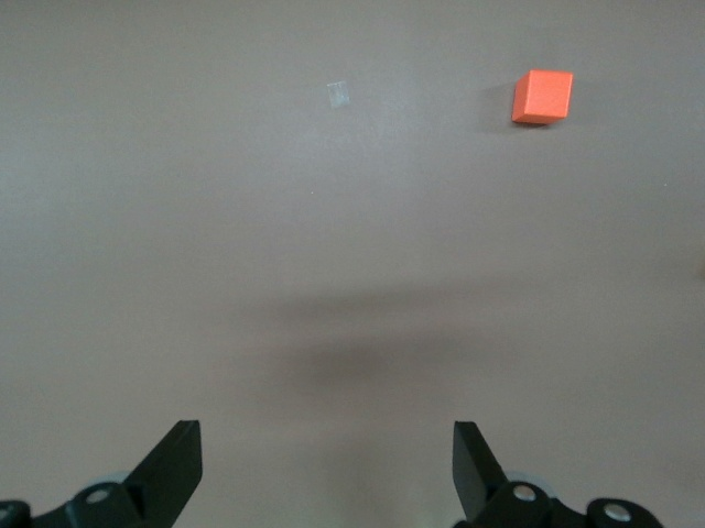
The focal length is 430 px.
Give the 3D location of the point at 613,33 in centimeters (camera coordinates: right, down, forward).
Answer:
(31.0, -28.4, 51.0)

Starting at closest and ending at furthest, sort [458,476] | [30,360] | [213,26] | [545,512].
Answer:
[545,512] < [458,476] < [213,26] < [30,360]

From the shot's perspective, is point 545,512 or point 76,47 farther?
point 76,47

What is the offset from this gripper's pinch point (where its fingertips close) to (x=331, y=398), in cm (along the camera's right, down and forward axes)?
(-2.5, 12.3, 44.4)

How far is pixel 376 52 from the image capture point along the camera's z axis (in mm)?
525

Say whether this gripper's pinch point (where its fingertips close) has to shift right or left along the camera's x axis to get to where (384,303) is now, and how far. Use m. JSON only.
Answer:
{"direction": "right", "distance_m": 0.050}

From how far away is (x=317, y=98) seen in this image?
21.16 inches

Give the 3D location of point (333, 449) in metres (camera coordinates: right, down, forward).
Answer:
(-0.033, 0.264, 0.622)

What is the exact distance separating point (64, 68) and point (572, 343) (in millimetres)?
761

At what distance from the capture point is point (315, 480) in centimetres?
63.2

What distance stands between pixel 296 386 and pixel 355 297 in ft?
0.51

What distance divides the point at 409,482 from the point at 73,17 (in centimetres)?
77.2

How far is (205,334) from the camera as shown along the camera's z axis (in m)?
0.60

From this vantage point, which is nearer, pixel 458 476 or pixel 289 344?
pixel 458 476

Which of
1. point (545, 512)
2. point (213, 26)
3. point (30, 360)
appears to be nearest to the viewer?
point (545, 512)

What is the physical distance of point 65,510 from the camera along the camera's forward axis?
0.10 meters

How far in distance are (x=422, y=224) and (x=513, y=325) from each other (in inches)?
7.32

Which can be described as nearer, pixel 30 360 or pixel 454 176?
pixel 454 176

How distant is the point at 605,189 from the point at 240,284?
0.49m

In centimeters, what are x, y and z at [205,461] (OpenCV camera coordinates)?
(-22.5, 28.9, 63.4)

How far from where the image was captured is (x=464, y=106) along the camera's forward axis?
0.53 metres

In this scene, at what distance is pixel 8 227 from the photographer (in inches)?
22.98

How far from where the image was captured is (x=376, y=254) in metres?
0.57

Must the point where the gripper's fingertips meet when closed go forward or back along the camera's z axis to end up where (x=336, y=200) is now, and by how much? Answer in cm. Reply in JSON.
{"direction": "forward", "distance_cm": 39.5}

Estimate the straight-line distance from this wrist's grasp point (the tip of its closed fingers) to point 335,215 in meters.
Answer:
0.42

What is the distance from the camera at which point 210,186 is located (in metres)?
0.56

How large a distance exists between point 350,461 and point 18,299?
53.1cm
